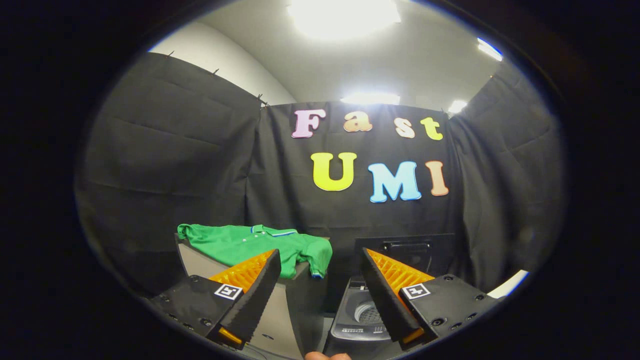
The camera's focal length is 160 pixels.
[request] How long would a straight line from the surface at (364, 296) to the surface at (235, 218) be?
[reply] The surface at (235, 218) lies at a distance from the surface at (364, 296) of about 37.3 inches.
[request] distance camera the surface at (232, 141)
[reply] The surface at (232, 141) has a depth from the camera of 39.7 inches.
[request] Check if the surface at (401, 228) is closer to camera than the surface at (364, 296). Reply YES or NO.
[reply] NO.
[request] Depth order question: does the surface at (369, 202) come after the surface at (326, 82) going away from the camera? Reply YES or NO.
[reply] NO.
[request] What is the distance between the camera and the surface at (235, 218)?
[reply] The photo places the surface at (235, 218) at a depth of 38.8 inches.
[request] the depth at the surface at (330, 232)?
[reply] The surface at (330, 232) sits 40.9 inches from the camera.
